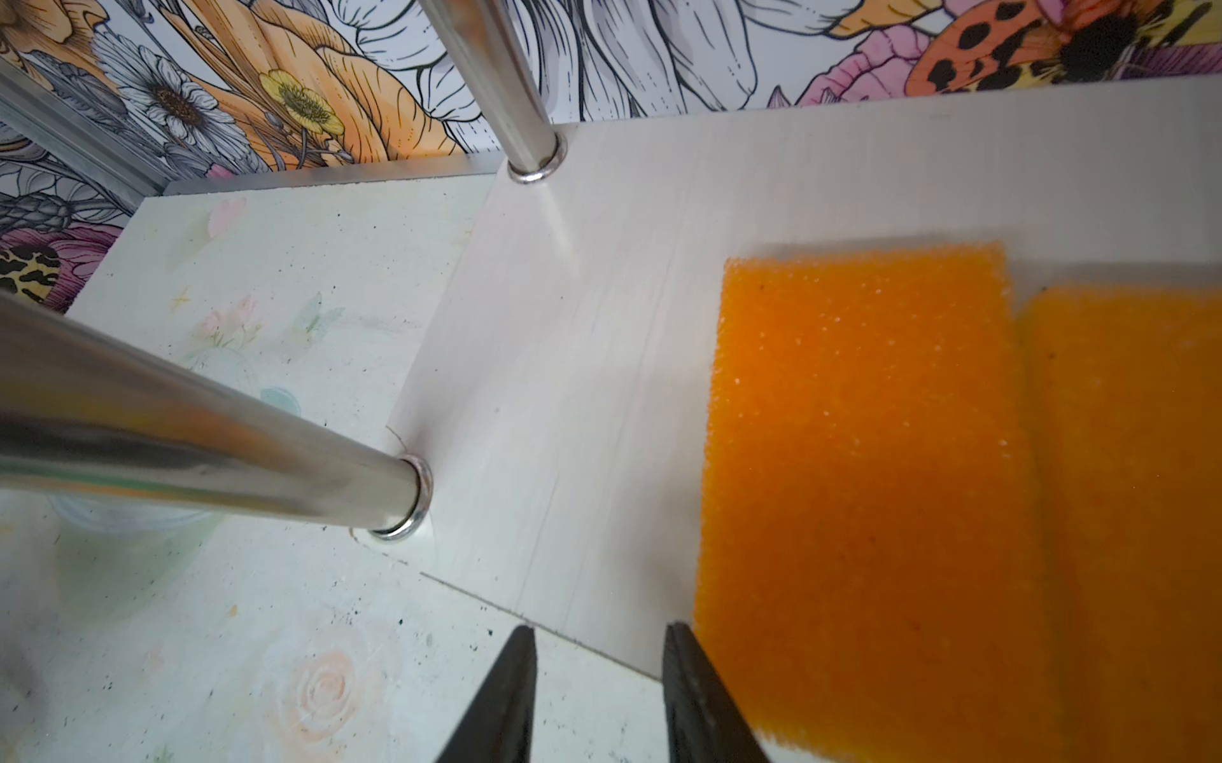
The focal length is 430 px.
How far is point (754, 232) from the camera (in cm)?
15.9
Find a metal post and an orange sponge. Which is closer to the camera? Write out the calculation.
Metal post: pixel (494, 38), depth ≈ 15.9 cm
Orange sponge: pixel (876, 634), depth ≈ 9.6 cm
Depths: 9.6 < 15.9
Answer: orange sponge
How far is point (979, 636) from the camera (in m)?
0.09
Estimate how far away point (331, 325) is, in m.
0.32
